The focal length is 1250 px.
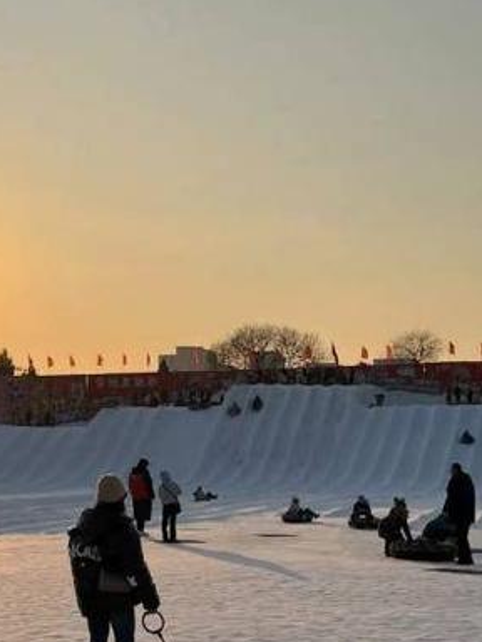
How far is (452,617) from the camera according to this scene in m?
13.3

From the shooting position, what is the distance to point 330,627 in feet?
41.2

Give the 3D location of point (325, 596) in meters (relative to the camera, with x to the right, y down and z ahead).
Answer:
(1.04, 3.40, 15.13)

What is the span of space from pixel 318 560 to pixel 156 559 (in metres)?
2.62

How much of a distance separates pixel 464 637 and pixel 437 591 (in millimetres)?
3769

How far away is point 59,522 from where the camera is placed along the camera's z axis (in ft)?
98.8

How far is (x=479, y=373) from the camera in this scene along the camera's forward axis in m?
50.4

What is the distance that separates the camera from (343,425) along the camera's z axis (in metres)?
46.5

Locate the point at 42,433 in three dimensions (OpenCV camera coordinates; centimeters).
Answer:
(-793, 455, 4973)

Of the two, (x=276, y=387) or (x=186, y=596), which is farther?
(x=276, y=387)

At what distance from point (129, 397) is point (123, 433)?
5008 mm

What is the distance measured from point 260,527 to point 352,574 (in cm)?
985

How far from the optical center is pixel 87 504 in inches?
1407

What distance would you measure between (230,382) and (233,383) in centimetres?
25

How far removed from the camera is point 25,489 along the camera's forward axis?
139 ft

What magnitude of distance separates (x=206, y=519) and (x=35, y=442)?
20314 mm

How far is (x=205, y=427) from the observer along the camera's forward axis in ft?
160

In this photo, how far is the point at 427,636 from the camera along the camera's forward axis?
476 inches

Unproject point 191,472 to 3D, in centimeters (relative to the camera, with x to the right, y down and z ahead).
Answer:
(-179, 549, 4475)
